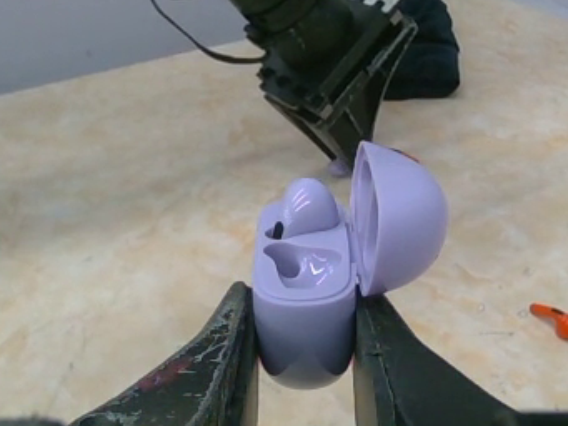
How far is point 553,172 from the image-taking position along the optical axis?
491mm

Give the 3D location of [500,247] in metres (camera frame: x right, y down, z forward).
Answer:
(0.143, 0.023, 0.422)

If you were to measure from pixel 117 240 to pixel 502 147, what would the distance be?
1.018ft

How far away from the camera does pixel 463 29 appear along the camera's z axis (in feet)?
2.472

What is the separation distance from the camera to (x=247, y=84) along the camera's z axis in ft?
2.166

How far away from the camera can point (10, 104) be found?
2.158ft

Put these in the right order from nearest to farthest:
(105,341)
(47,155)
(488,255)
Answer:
(105,341)
(488,255)
(47,155)

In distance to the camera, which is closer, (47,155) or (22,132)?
(47,155)

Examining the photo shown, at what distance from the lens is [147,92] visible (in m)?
0.659

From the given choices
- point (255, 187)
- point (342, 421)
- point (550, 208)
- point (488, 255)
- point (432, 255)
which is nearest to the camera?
point (432, 255)

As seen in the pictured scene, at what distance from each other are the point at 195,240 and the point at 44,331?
0.113 m

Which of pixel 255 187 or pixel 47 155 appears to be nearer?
pixel 255 187

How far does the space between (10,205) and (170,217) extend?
0.128 metres

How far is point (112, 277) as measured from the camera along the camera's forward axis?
1.408 ft

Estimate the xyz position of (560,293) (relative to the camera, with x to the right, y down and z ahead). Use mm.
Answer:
(168, 49, 383)

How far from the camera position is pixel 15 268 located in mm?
444

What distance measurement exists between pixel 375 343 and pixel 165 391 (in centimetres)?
3.6

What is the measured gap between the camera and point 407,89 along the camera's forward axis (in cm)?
60.5

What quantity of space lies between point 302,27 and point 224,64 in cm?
31.3

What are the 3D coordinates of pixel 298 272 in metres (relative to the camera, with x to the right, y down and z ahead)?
(0.003, 0.012, 0.133)

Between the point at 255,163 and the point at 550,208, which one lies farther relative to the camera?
the point at 255,163

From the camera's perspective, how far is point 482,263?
41.1cm

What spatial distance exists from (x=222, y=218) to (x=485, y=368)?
0.705ft
